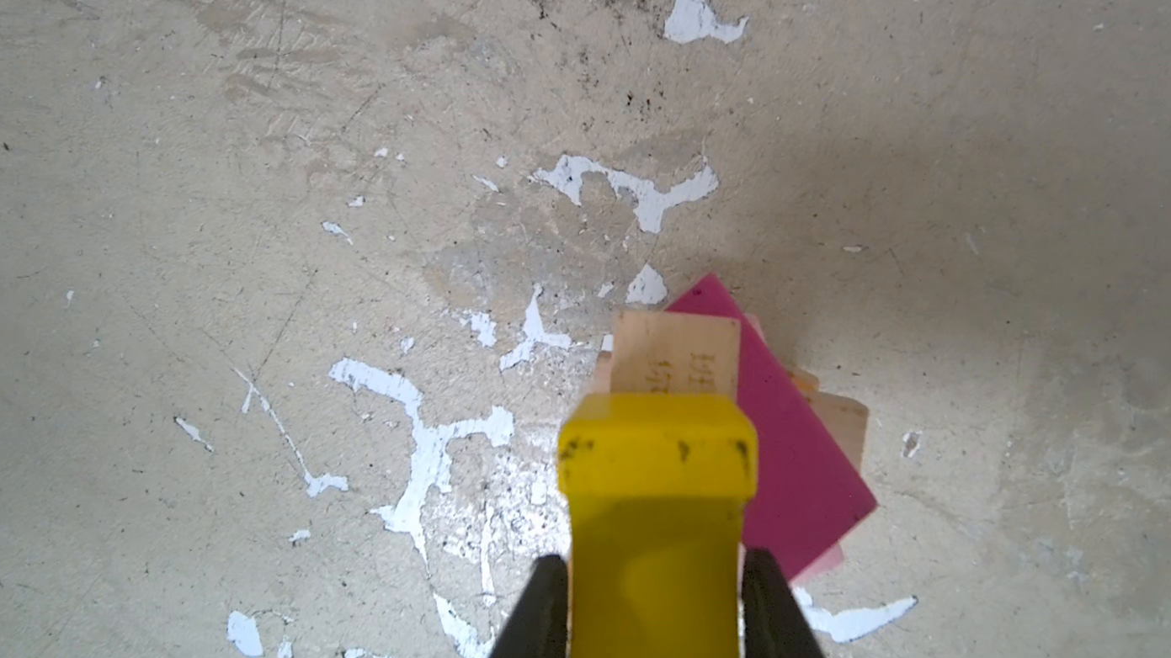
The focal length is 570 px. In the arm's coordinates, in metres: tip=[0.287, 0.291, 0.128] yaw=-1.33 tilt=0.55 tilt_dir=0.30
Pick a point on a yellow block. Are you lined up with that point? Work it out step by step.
Yellow block: pixel (657, 464)
Where the gripper would land: (639, 592)
Error right in the picture ≈ 0.004 m
Error up in the picture ≈ 0.023 m
Picture right, in the arm's axes = (cos(yaw), sin(yaw)) = (cos(-1.33), sin(-1.33)) = (0.238, -0.971)
Picture up, in the arm's axes = (-sin(yaw), cos(yaw)) = (0.971, 0.238)
Move = error right × picture right + error up × picture up = 0.004 × (0.238, -0.971) + 0.023 × (0.971, 0.238) = (0.023, 0.002) m
Target = tip + move = (0.287, 0.291) + (0.023, 0.002) = (0.310, 0.293) m
Distance to move = √(0.023² + 0.002²) = 0.023 m
Lined up (within 0.02 m)? 0.023 ≥ 0.02, so no
